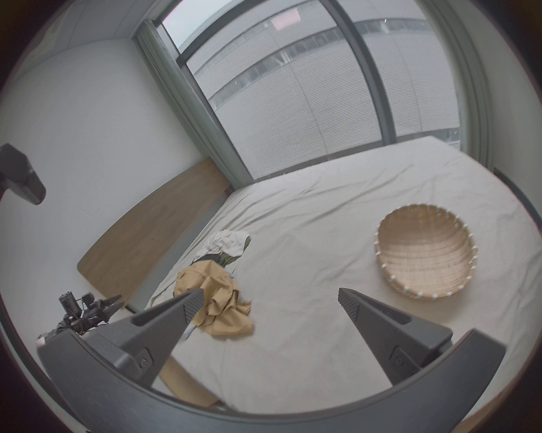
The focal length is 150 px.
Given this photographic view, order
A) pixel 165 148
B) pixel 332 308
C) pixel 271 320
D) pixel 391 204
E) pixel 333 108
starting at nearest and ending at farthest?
pixel 332 308, pixel 271 320, pixel 391 204, pixel 333 108, pixel 165 148

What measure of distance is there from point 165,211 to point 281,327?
109.6cm

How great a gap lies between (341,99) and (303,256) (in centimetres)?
119.1

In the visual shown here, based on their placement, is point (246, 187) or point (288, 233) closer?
point (288, 233)

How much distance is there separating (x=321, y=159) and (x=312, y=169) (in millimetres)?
241

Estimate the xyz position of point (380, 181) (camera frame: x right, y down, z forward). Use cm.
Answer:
(52.7, -16.7, 58.6)

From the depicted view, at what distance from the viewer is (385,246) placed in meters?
0.34

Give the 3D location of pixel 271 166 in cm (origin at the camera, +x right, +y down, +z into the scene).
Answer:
(1.0, -50.5, 142.7)

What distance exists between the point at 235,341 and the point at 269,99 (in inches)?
60.23

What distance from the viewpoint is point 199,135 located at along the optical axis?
1256 mm

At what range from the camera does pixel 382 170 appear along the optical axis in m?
0.65

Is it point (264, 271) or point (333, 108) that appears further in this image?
point (333, 108)

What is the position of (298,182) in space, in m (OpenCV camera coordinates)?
(0.200, -0.244, 1.010)

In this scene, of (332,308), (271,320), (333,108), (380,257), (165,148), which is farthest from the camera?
(165,148)

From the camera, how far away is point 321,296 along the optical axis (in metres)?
0.35

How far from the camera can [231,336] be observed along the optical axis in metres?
0.36

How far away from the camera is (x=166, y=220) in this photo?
964 mm

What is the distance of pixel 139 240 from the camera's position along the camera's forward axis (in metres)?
0.77

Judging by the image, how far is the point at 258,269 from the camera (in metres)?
0.55

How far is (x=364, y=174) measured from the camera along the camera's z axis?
69.6 cm

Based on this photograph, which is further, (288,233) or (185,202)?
(185,202)

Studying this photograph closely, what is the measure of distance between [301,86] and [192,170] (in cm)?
118.3

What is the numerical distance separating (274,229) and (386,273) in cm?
50.9
